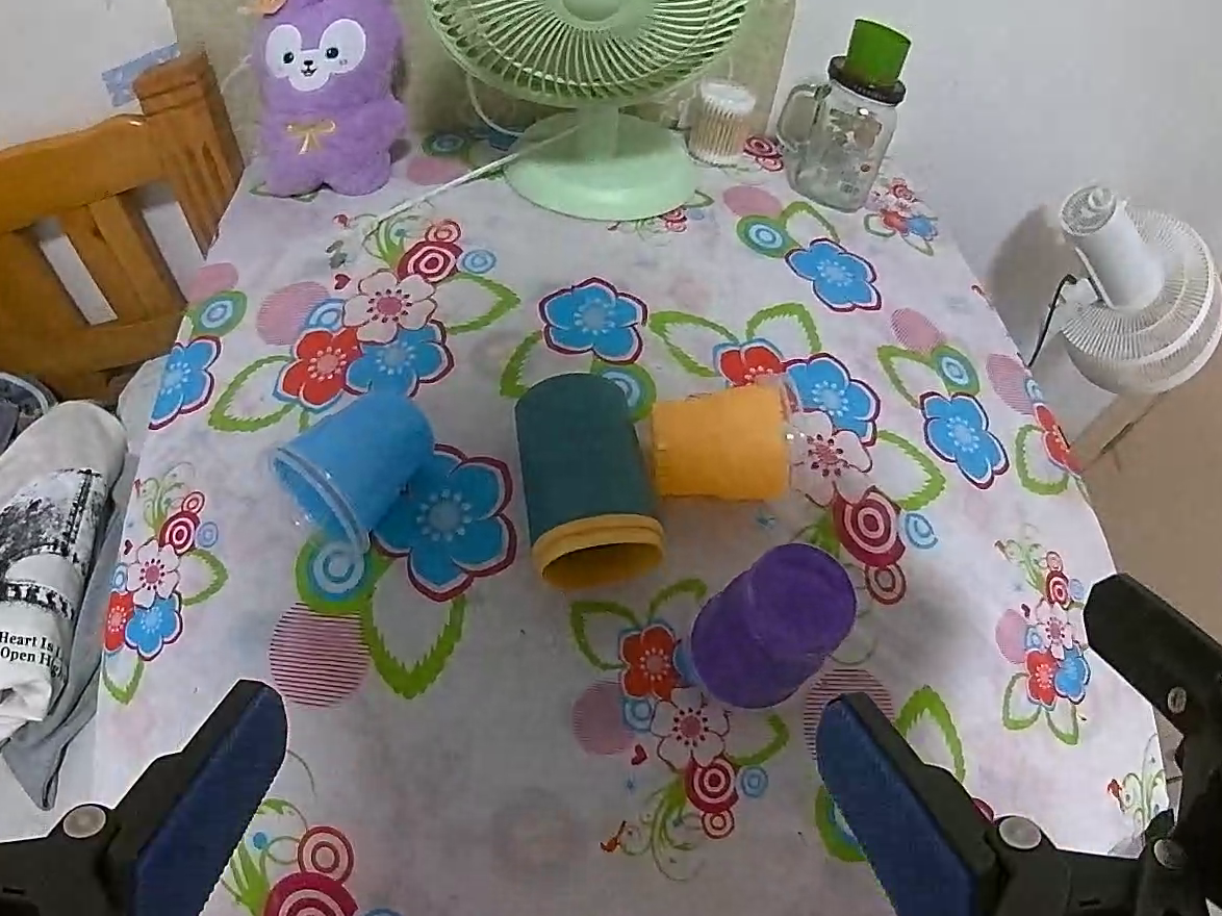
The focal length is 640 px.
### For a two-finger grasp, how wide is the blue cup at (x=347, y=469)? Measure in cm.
Approximately 5.9cm.

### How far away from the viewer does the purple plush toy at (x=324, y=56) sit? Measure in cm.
Approximately 41.0cm.

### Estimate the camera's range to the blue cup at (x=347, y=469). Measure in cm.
Approximately 30.9cm.

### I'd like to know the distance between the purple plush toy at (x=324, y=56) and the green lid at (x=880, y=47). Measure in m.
Approximately 0.463m.

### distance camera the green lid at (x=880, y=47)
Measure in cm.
Approximately 37.9cm.

